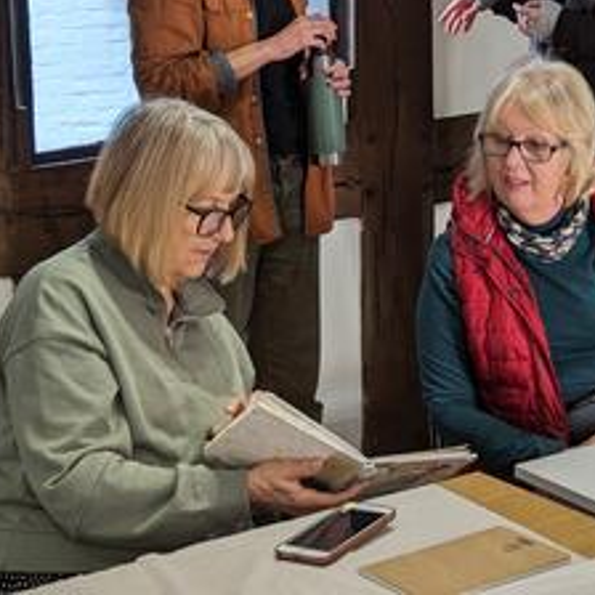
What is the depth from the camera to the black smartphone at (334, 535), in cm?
232.0
